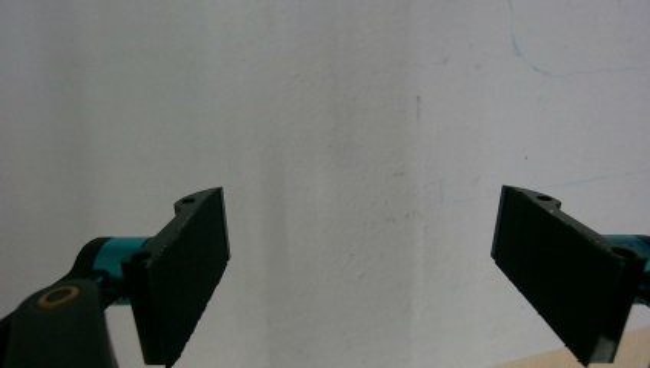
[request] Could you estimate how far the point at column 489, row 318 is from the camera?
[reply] I'd estimate 22.3 centimeters.
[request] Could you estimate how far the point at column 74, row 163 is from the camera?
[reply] I'd estimate 16.1 centimeters.
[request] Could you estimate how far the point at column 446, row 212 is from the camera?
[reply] I'd estimate 20.6 centimeters.
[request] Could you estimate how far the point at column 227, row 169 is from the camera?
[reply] I'd estimate 17.6 centimeters.
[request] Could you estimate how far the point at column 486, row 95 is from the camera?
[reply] I'd estimate 20.2 centimeters.
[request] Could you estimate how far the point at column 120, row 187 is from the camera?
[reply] I'd estimate 16.7 centimeters.
